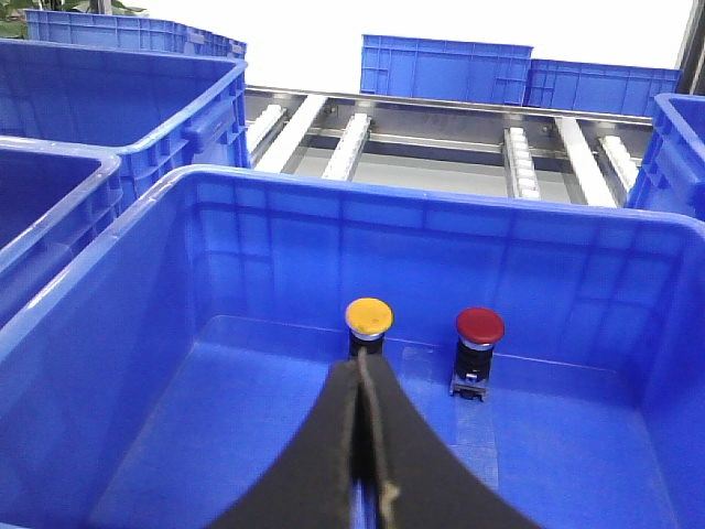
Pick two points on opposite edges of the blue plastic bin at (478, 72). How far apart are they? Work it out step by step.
Real size ≈ 37.0 cm
Opposite edges: (361, 64), (527, 76)
Size in the image = √((527 − 361)² + (76 − 64)²) = 166 px
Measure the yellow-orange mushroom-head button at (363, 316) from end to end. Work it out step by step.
Real size ≈ 3.7 cm
Opposite edges: (346, 316), (392, 316)
Size in the image = 392 − 346 = 46 px
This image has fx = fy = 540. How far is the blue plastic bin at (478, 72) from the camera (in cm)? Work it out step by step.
Depth = focal length × real size ÷ size in the image = 540 × 37.0 ÷ 166 = 120.4 cm
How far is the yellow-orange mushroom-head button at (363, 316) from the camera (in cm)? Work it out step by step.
Depth = focal length × real size ÷ size in the image = 540 × 3.7 ÷ 46 = 43.4 cm
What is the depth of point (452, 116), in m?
1.006
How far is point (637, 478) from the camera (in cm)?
39.5
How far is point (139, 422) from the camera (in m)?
0.413
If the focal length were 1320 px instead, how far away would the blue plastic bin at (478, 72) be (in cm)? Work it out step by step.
Depth = focal length × real size ÷ size in the image = 1320 × 37.0 ÷ 166 = 294.2 cm
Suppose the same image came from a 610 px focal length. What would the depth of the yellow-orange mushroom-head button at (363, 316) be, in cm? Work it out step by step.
Depth = focal length × real size ÷ size in the image = 610 × 3.7 ÷ 46 = 49.1 cm
